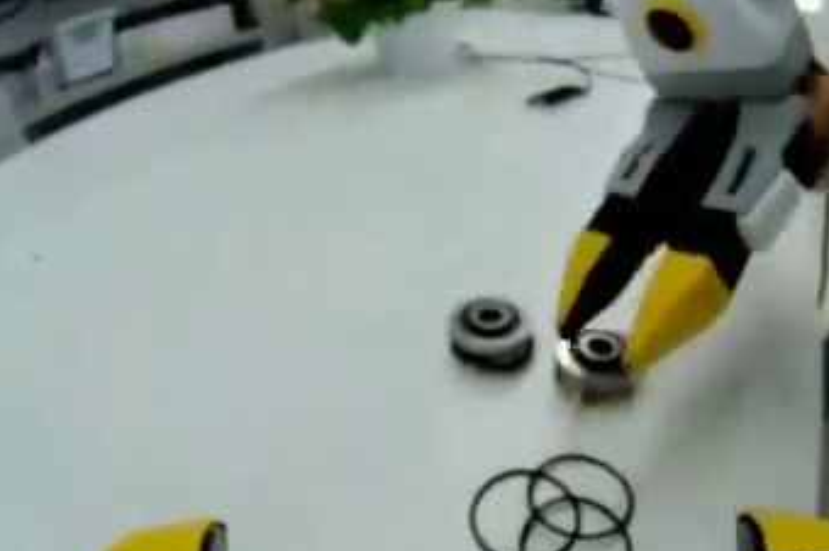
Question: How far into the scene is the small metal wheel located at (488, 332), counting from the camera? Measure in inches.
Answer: 9.9

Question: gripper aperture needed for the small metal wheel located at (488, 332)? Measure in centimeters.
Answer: 3.9

